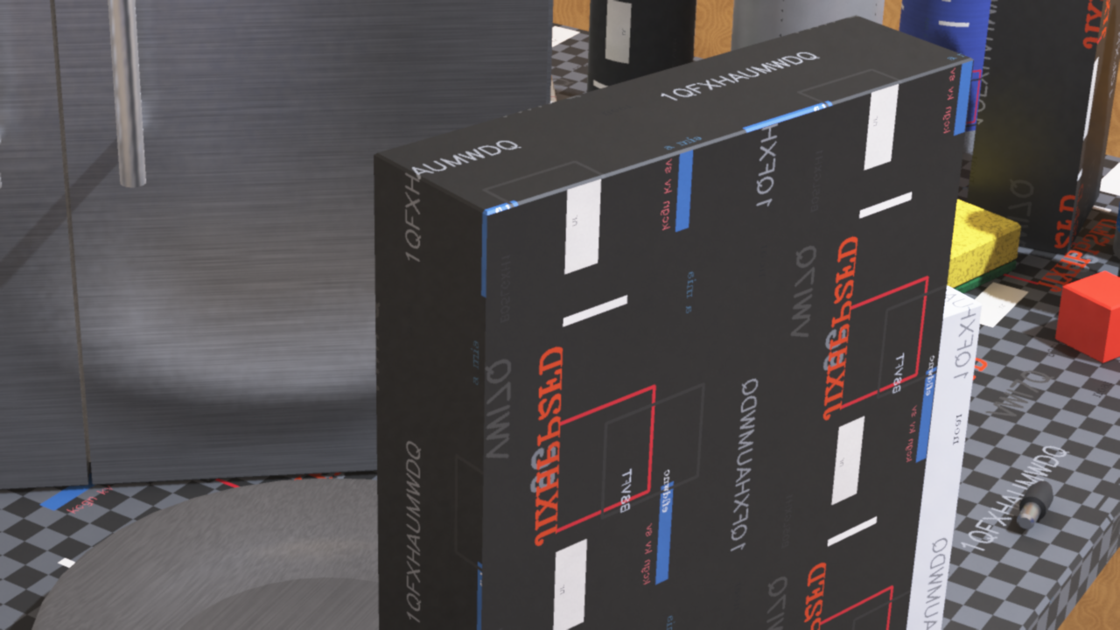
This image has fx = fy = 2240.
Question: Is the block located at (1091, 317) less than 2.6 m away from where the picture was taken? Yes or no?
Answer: Yes.

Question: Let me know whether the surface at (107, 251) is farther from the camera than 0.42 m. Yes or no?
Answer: Yes.

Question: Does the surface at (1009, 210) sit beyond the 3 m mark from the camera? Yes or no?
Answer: No.

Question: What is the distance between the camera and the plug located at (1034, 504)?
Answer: Roughly 1.043 m.

